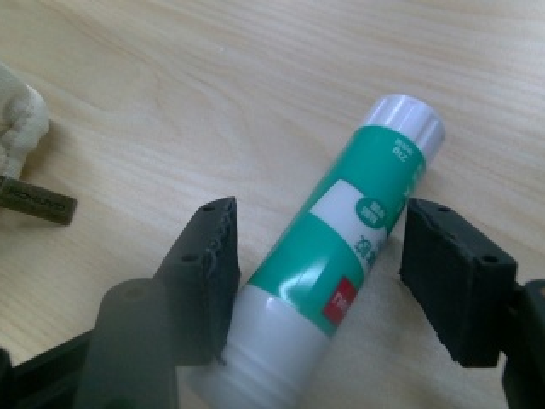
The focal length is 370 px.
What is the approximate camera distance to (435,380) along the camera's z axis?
9.9 cm

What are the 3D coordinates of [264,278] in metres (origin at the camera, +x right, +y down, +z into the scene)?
(-0.002, 0.016, 0.080)

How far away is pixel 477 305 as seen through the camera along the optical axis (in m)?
0.067

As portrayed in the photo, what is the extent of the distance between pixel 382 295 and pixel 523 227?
5.3 cm

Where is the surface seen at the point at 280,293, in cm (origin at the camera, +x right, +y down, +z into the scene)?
(0.2, 1.9, 7.7)

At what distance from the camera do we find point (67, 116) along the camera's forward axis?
147 mm

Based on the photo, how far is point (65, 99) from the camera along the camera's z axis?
0.152 metres

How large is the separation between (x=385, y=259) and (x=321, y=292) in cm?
4.5

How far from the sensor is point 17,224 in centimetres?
12.7

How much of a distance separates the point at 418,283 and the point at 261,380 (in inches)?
1.66

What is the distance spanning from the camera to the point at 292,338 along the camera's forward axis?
0.075 metres

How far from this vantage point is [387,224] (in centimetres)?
8.8

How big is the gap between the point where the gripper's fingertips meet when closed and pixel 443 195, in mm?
47

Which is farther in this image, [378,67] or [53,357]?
[378,67]

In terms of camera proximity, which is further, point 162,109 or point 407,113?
point 162,109

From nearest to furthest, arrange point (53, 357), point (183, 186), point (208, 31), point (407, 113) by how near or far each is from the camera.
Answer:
point (53, 357), point (407, 113), point (183, 186), point (208, 31)

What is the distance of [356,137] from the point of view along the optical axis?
108mm

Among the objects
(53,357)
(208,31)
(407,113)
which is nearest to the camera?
(53,357)

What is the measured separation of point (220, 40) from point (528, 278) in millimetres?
148

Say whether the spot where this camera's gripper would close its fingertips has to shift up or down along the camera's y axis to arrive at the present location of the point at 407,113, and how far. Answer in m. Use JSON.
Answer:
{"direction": "up", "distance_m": 0.036}

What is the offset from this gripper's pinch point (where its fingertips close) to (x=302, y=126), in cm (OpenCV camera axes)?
(-0.2, -3.8, 2.7)

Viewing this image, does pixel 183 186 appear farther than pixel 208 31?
No

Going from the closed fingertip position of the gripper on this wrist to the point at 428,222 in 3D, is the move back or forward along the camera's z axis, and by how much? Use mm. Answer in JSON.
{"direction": "back", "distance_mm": 31}

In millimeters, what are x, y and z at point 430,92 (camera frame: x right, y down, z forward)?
(62, -44, 143)

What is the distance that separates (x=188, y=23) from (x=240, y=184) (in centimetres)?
8.9

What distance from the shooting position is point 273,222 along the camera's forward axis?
0.401 ft
